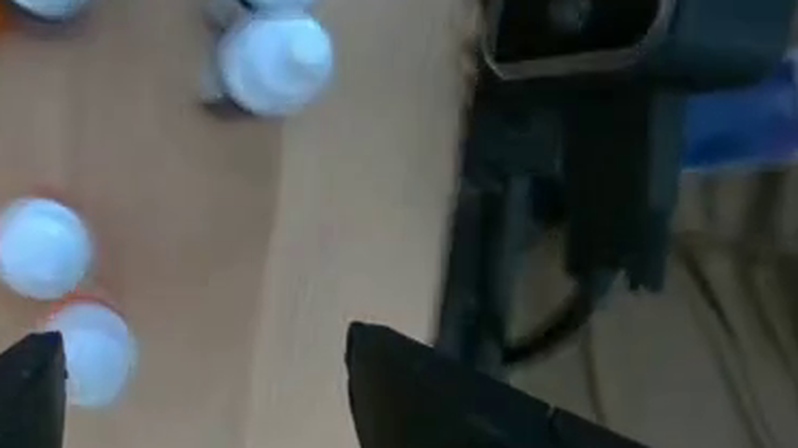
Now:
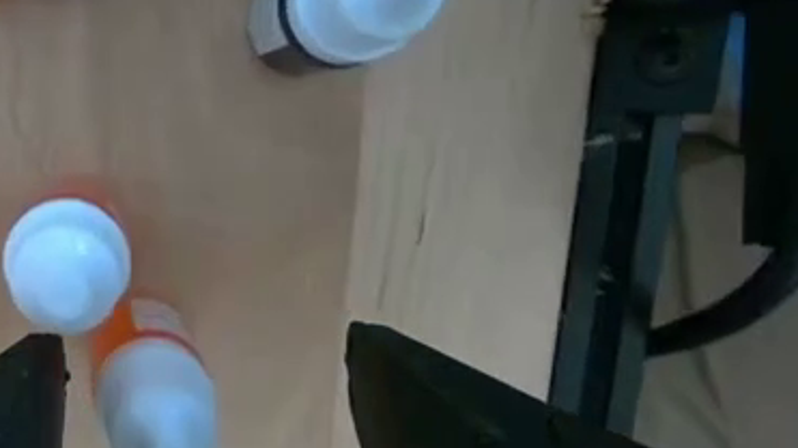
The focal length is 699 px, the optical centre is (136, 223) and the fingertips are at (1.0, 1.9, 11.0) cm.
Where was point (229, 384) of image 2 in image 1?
[157, 356]
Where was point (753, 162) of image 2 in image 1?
[575, 216]
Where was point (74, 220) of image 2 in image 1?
[48, 214]
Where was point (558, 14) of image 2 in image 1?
[434, 89]
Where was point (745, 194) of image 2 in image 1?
[568, 239]
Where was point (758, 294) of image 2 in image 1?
[574, 314]
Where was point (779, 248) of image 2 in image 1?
[584, 279]
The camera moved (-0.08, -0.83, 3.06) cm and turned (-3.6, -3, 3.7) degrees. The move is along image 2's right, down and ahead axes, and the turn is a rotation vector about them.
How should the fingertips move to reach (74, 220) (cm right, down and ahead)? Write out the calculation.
In image 1: (48, 214)
Lens distortion: small
Corrected for the turn = (48, 214) rotated by (3.6, 3, -3.7) degrees = (83, 175)
Parallax in y = 175 - 220 = -45 px
Pixels from centre = 175 - 223 = -48 px
Depth = (focal length * move down - pixels from centre * move ahead) / parallax = (699 * (-0.83) - (-48) * 3.06) / (-45) = (-580.17 - (-146.88)) / (-45) = -433.29 / (-45) = 9.6 cm
Right of the camera = (x - centre x) * depth / focal length = (74 - 136) * 9.6 / 699 = -0.9 cm
Down from the camera = (y - centre y) * depth / focal length = (220 - 223) * 9.6 / 699 = 0.0 cm
Offset = (right, down, depth) - fingertips = (-0.9, 0.0, 9.6) - (1.0, 1.9, 11.0) = (-1.9, -1.9, -1.4) cm
Would the fingertips close on that exact spot? no
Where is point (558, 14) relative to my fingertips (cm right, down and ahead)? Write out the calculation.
In image 1: (434, 89)
Lens distortion: small
Corrected for the turn = (434, 89) rotated by (3.6, 3, -3.7) degrees = (472, 18)
Parallax in x = 472 - 558 = -86 px
Pixels from centre = 472 - 136 = 336 px
Depth = (focal length * move right - pixels from centre * move ahead) / parallax = (699 * (-0.08) - 336 * 3.06) / (-86) = (-55.92 - 1028.16) / (-86) = -1084.08 / (-86) = 12.6 cm
Right of the camera = (x - centre x) * depth / focal length = (558 - 136) * 12.6 / 699 = 7.6 cm
Down from the camera = (y - centre y) * depth / focal length = (14 - 223) * 12.6 / 699 = -3.8 cm
Offset = (right, down, depth) - fingertips = (7.6, -3.8, 12.6) - (1.0, 1.9, 11.0) = (6.6, -5.7, 1.6) cm
Would the fingertips close on that exact spot? no
